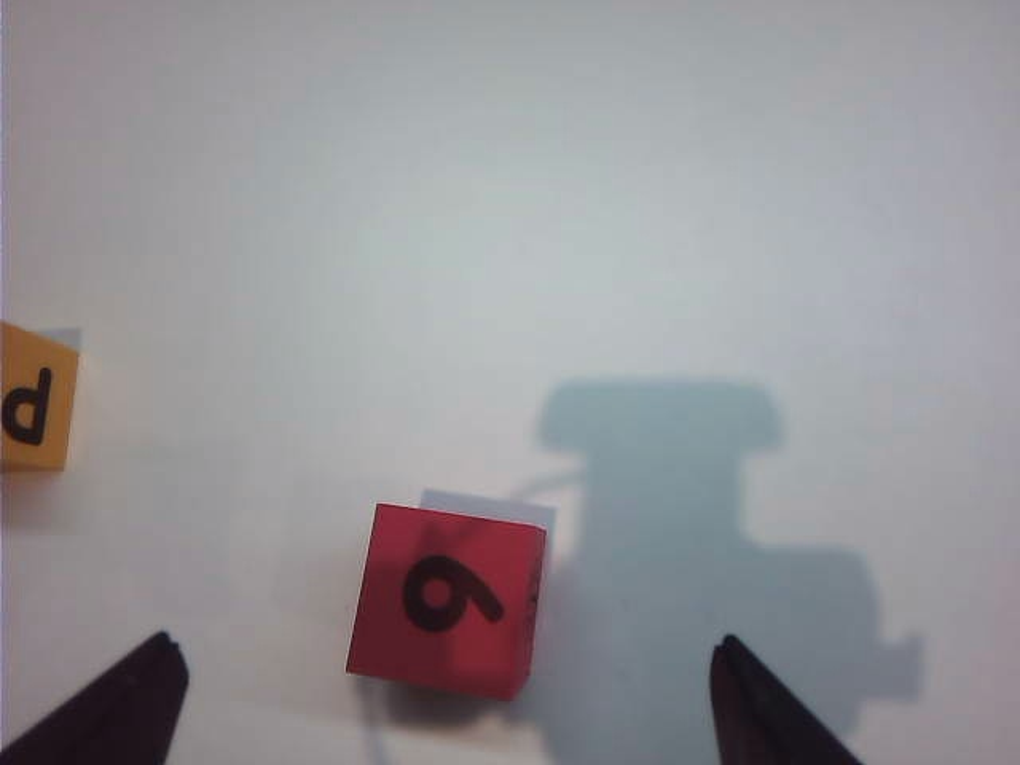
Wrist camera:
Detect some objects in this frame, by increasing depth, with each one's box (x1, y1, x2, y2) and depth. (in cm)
red cube: [347, 504, 545, 700]; 21.9 cm
orange cube: [0, 322, 78, 472]; 28.9 cm

